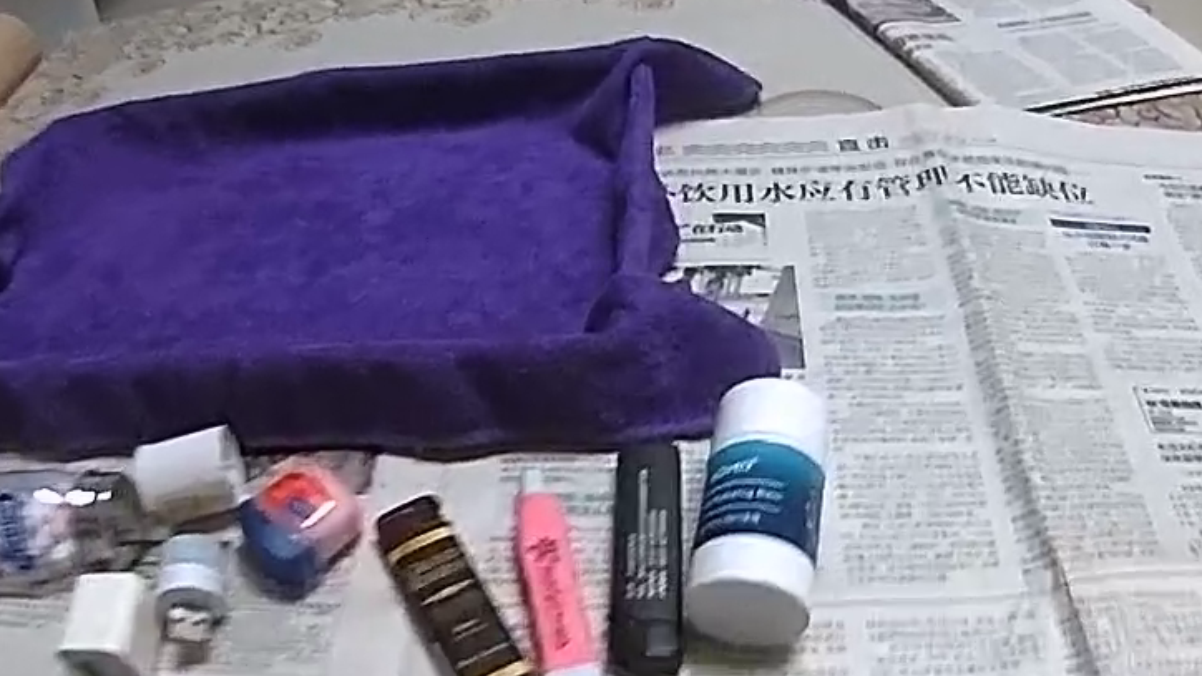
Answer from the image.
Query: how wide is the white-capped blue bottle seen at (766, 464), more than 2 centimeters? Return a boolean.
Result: true
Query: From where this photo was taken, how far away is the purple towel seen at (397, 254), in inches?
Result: 16.7 inches
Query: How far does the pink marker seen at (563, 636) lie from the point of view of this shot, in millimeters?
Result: 284 millimeters
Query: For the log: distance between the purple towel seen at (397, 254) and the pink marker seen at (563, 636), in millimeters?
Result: 206 millimeters
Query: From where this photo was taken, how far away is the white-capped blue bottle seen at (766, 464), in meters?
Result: 0.289 meters
